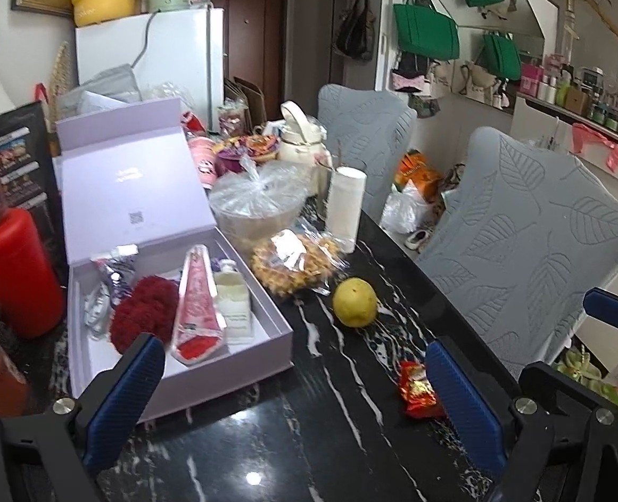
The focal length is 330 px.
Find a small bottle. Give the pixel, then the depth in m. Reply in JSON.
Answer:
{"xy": [235, 303], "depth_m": 0.370}

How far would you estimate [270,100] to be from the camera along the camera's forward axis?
3751mm

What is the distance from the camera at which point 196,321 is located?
34.2cm

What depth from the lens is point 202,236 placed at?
447 millimetres

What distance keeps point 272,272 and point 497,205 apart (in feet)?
1.60

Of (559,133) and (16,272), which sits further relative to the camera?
(559,133)

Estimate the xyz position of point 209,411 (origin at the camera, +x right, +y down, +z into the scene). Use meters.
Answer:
(-0.095, 0.159, 0.283)

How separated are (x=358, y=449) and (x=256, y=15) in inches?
162.66

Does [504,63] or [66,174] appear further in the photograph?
[504,63]

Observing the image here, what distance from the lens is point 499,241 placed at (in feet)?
1.91

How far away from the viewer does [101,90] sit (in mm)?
514

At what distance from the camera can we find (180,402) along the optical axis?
273 millimetres

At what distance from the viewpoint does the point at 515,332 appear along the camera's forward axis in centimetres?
51.2

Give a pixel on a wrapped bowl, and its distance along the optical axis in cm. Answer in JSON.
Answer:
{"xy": [259, 202], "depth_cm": 44.2}

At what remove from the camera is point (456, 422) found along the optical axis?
8.4 cm

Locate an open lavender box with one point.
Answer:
(262, 340)

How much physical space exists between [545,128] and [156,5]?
1.75 m

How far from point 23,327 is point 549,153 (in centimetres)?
94.4

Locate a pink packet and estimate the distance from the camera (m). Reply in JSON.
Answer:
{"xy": [200, 309], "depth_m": 0.348}

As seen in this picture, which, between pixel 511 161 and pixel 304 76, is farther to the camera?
pixel 304 76

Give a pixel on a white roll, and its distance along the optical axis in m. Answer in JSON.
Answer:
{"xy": [347, 207], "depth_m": 0.481}

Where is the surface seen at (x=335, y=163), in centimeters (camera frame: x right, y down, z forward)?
(5.2, -16.9, 62.0)

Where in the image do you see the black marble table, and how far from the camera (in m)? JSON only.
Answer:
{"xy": [294, 468], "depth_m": 0.243}
